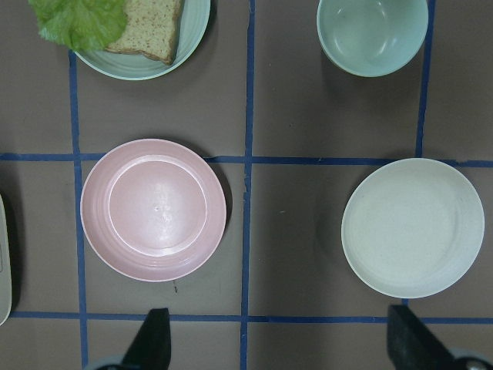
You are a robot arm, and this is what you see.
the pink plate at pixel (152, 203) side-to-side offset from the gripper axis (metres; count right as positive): -0.153
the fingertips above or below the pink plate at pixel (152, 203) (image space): below
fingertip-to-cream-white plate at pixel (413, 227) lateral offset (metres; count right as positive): +0.223
